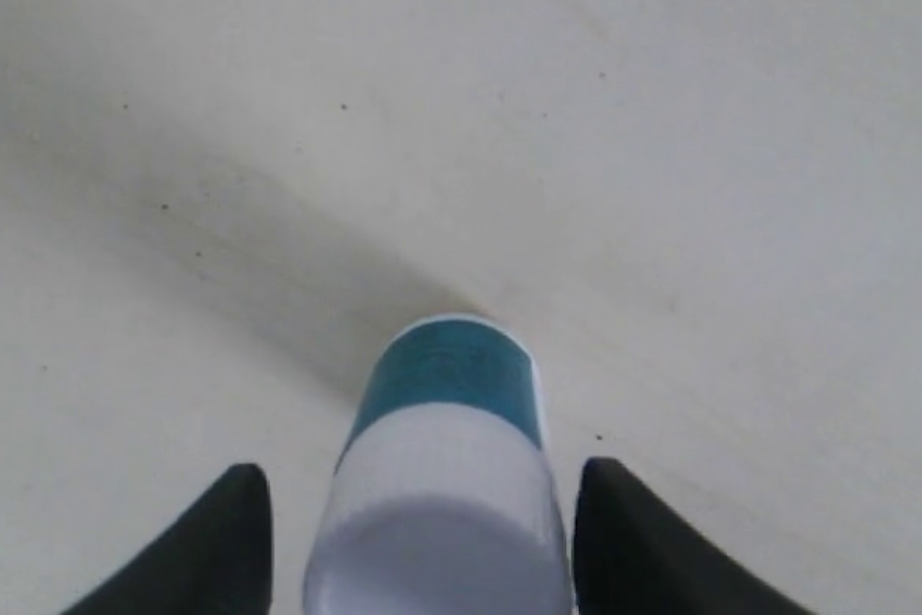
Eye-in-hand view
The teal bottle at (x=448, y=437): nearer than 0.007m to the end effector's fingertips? No.
